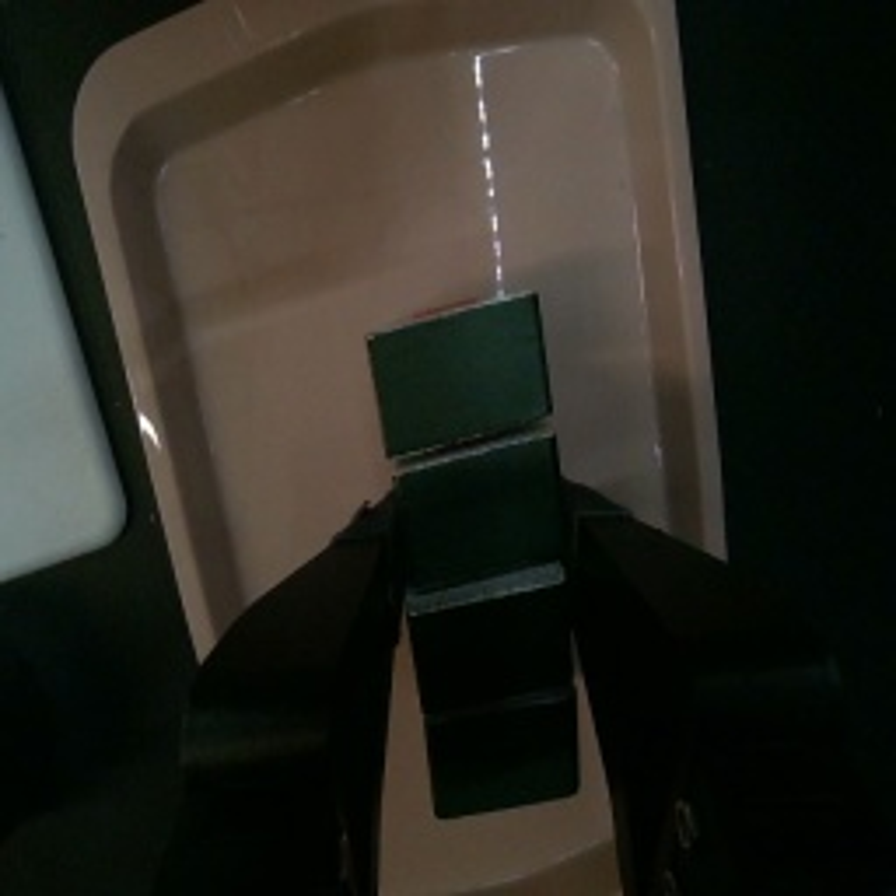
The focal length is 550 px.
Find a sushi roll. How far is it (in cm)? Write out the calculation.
Position in the image: (474, 386)
Edge pixels: (378, 395), (545, 359)
Size in pixels = sqrt((545 - 378)^2 + (395 - 359)^2) = 171 px
Physical size ≈ 3.5 cm
Depth = focal length * physical size / size in pixels = 550 * 3.5 / 171 = 11.3 cm
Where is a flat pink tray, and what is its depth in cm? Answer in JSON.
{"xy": [246, 211], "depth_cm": 14.7}
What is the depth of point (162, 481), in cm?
14.9
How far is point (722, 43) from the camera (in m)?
0.150
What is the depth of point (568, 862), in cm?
18.6
